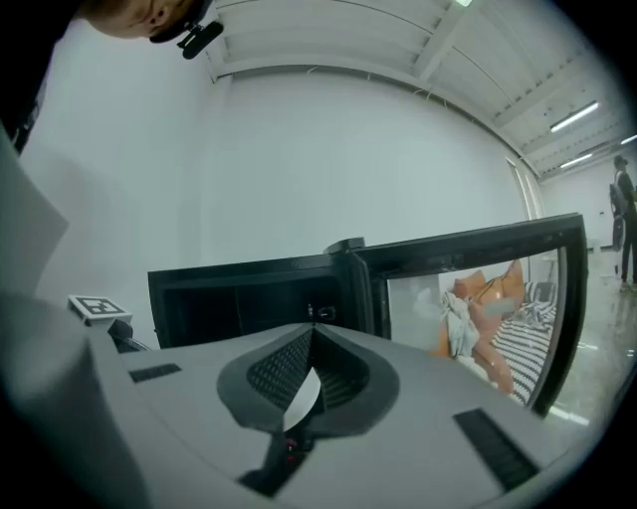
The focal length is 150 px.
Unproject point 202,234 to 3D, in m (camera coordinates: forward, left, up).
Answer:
(0.630, 0.559, 0.090)

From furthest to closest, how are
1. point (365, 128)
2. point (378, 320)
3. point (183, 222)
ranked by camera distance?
point (365, 128) > point (183, 222) > point (378, 320)

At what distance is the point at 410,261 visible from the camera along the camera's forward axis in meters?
0.15

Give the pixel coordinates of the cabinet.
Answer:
(250, 293)

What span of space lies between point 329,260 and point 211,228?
691mm

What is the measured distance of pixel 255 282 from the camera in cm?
20.8

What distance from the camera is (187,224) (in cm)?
61.9

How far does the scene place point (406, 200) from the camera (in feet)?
2.58

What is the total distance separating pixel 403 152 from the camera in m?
0.82

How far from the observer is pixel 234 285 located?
8.01 inches

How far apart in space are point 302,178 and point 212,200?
1.561 feet

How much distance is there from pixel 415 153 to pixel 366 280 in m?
1.19

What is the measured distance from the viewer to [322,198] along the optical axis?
728 millimetres

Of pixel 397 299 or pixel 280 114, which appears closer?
pixel 397 299

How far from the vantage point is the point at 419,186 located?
2.660ft

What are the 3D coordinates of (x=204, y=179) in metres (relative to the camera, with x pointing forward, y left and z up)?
(0.657, 0.610, 0.398)

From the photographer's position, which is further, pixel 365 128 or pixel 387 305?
pixel 365 128

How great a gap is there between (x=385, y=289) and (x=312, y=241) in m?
0.55
